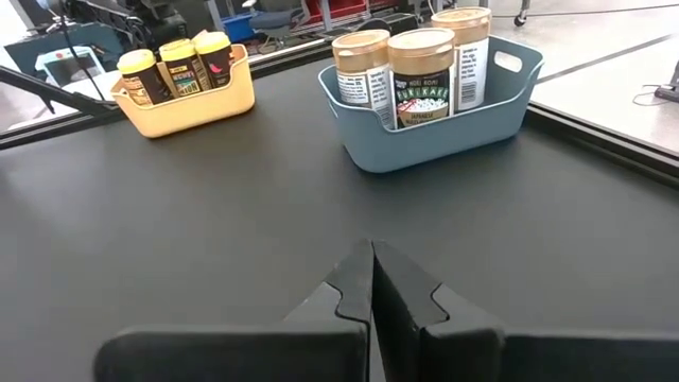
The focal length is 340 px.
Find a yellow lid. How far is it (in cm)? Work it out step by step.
Position in the image: (138, 59)
Opposite edges: (117, 67), (153, 55)
Apparent size = √((153 − 117)² + (67 − 55)²) = 38 px
Real size ≈ 5.0 cm
Distance = focal length × real size / apparent size = 340 × 5.0 / 38 = 44.7 cm
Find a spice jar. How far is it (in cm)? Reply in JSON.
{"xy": [420, 48], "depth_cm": 28.4}
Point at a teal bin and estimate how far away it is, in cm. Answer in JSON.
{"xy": [385, 150], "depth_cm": 31.7}
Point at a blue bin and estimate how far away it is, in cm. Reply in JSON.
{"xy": [237, 24], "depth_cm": 353.9}
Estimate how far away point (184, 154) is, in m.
0.459
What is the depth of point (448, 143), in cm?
33.0
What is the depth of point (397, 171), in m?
0.344
